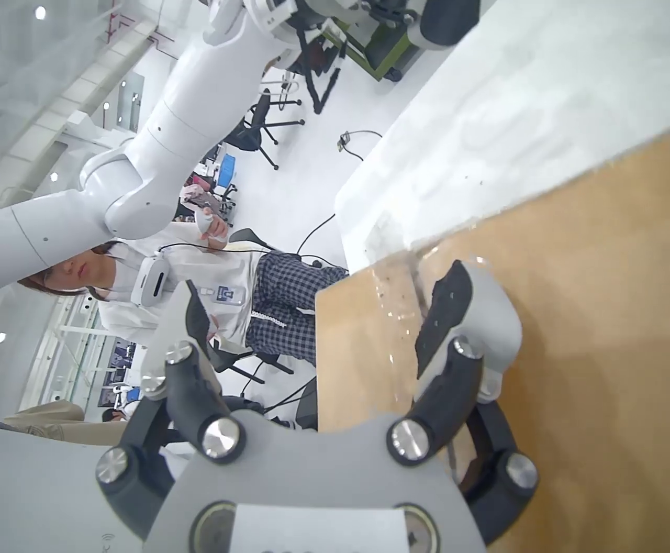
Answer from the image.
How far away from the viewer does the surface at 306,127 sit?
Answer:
Approx. 2.238 m
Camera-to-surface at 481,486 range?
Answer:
Approx. 0.061 m
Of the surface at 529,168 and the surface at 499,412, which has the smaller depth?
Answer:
The surface at 499,412
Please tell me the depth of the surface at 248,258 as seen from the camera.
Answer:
Approx. 0.894 m
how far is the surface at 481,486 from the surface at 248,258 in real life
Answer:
Approx. 0.893 m
